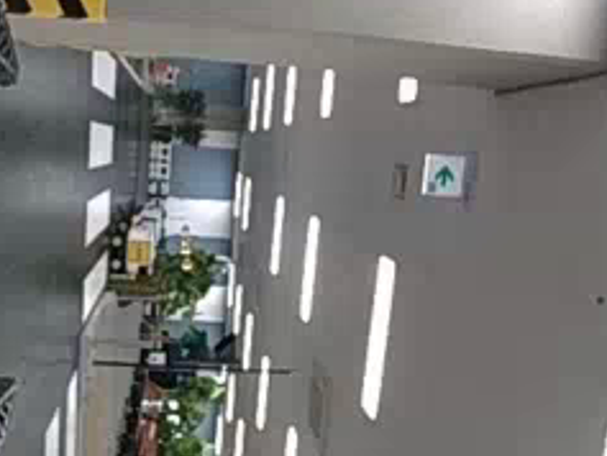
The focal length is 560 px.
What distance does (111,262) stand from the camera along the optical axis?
8.701 meters

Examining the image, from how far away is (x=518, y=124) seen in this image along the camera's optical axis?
2.808m

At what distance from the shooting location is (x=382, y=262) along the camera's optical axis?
4364 millimetres

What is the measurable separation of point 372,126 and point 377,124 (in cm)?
9.7

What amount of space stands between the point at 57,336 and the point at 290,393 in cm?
313.3

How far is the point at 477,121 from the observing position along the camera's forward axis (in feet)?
10.436

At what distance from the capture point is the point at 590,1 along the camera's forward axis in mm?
2165

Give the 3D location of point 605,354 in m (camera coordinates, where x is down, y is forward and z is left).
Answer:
(0.468, 2.163, -1.101)

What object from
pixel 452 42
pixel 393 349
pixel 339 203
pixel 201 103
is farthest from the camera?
pixel 201 103

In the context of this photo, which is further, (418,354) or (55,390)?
(55,390)

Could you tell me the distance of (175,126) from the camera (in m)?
12.933

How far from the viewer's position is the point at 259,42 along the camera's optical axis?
2.179m

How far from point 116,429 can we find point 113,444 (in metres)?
0.488

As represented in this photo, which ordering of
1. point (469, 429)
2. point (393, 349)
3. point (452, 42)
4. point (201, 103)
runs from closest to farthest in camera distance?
point (452, 42) → point (469, 429) → point (393, 349) → point (201, 103)

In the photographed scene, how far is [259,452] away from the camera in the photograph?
8787 millimetres

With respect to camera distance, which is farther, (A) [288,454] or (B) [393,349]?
(A) [288,454]

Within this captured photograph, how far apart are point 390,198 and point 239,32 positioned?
2.547 meters

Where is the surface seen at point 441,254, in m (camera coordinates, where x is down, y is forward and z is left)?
(0.164, 3.489, -0.826)

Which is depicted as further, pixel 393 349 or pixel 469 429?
pixel 393 349

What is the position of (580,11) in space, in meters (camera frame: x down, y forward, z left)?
(-0.799, 2.160, -1.009)

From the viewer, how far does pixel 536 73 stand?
2421 millimetres

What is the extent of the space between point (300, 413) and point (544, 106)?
4.917m

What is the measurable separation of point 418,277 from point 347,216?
1.738m
